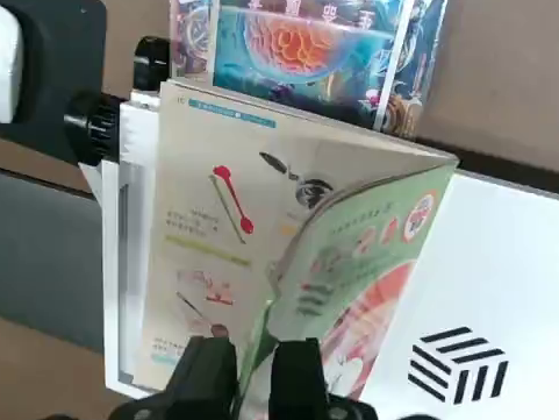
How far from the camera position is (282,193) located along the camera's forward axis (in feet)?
0.873

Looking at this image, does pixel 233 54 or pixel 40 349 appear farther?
pixel 40 349

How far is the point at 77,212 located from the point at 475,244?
393 millimetres

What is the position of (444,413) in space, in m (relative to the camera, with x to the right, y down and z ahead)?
(0.117, 0.145, 0.313)

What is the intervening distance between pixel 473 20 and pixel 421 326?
0.715 feet

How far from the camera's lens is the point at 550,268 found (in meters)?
0.255

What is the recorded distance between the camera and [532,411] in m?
0.293

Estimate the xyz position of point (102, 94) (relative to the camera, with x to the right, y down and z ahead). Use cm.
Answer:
(-11.2, -7.3, 28.5)

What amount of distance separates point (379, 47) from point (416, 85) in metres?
0.040

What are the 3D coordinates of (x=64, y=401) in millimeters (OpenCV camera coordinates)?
(-300, 268, 617)

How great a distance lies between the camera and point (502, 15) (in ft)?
1.032

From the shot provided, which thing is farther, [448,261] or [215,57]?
[215,57]

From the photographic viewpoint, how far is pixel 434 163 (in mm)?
238

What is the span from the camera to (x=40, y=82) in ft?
1.437

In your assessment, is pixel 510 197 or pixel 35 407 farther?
pixel 35 407

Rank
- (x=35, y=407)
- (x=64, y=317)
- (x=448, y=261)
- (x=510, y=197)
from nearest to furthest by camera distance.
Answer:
(x=510, y=197), (x=448, y=261), (x=64, y=317), (x=35, y=407)

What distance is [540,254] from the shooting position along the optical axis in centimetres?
25.3

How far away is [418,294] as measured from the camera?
0.283 meters

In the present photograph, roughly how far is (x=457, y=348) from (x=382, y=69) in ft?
0.674

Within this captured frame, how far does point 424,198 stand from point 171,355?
22.2 cm

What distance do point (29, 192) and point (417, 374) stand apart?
1.398ft

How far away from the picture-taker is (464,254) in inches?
10.42

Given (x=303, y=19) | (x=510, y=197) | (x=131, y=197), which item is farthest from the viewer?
(x=303, y=19)
